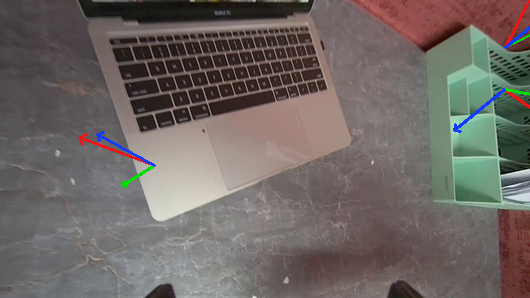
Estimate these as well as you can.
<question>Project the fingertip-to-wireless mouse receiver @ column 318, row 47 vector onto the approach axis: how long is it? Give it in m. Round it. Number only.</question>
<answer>0.35</answer>
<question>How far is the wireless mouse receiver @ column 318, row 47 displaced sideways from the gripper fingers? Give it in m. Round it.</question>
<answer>right: 0.06</answer>
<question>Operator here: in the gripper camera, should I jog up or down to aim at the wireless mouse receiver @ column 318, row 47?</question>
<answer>up</answer>
